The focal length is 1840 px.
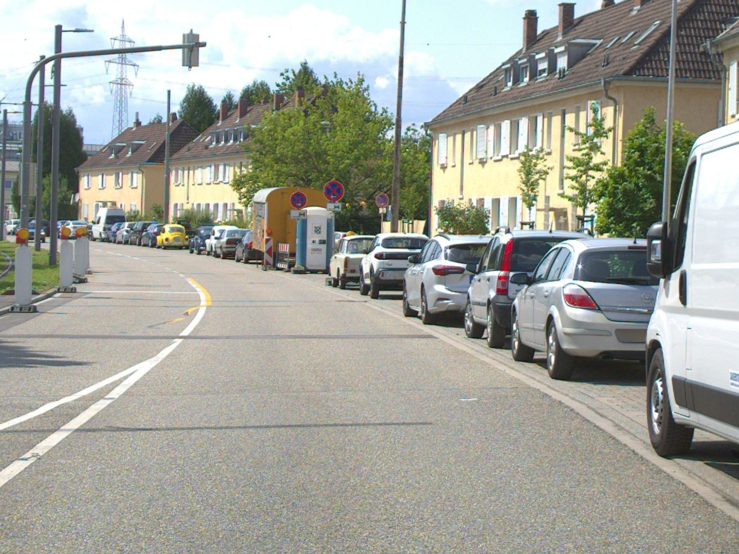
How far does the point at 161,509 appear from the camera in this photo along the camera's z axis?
9758 mm

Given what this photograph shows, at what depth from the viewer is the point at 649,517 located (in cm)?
963

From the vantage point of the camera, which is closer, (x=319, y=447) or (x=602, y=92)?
(x=319, y=447)

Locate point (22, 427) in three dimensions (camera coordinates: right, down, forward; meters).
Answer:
(-2.54, 1.10, 13.44)

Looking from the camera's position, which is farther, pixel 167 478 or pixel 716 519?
pixel 167 478

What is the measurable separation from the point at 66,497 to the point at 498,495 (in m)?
2.38

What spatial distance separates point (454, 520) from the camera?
9.50 metres

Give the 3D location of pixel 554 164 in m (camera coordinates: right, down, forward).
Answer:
(6.64, -4.03, 66.38)

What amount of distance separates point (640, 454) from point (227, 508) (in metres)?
3.58

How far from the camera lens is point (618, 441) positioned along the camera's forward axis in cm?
1299

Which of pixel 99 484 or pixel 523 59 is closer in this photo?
pixel 99 484

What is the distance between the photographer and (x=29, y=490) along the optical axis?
10349mm

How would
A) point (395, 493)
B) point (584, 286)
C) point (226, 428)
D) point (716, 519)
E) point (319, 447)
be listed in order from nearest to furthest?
point (716, 519) < point (395, 493) < point (319, 447) < point (226, 428) < point (584, 286)

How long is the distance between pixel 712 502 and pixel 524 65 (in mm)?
66363

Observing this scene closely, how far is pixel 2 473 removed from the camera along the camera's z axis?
11.0m

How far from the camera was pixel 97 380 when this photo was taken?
1800 centimetres

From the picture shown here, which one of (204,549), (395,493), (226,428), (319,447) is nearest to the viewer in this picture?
(204,549)

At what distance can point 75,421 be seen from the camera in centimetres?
1394

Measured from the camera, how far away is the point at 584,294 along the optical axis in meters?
18.4

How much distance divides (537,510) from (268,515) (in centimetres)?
145

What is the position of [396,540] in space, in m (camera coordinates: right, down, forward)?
(0.13, 1.25, 8.82)

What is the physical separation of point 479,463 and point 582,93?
51627 millimetres

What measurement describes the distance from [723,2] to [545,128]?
35.1ft
